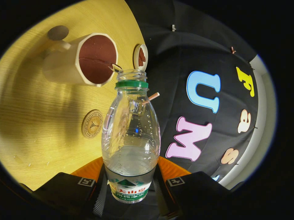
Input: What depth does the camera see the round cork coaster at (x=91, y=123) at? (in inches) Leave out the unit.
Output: 9.9
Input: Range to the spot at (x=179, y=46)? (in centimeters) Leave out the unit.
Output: 68.2
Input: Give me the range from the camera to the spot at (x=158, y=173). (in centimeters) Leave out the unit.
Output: 8.9
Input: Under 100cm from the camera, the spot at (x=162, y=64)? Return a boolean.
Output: true
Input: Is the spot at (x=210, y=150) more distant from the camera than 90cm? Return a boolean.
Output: false
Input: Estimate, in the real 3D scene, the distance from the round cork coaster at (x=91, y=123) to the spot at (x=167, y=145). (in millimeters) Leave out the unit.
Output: 559
